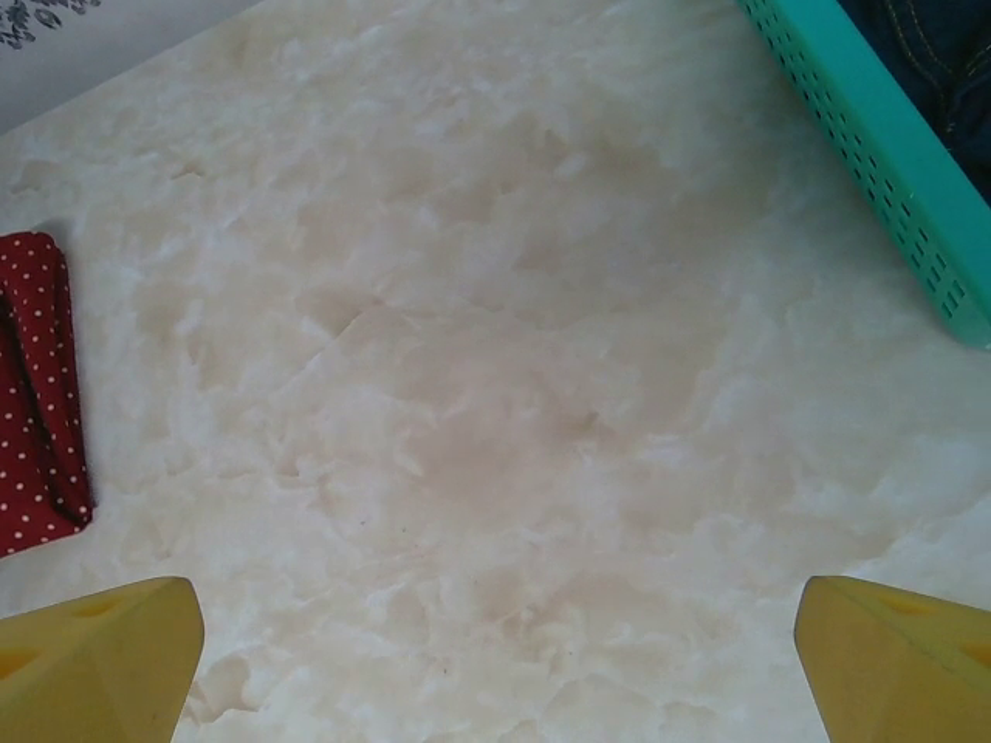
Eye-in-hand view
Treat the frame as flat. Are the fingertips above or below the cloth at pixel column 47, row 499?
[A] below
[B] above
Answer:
A
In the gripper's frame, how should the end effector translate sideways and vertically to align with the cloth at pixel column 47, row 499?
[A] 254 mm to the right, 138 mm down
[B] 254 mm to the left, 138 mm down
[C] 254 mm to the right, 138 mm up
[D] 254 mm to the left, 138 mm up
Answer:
B
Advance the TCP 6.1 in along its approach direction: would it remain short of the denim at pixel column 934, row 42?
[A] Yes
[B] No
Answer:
A
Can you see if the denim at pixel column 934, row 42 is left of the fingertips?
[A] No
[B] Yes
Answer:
A
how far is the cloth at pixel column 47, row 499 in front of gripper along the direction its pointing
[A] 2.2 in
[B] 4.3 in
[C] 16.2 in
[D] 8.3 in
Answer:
D
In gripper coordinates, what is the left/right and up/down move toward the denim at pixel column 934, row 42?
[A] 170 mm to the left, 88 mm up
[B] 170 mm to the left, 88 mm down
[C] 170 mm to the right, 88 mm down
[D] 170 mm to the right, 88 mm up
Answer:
D
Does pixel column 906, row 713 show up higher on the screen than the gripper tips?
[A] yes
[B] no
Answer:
B
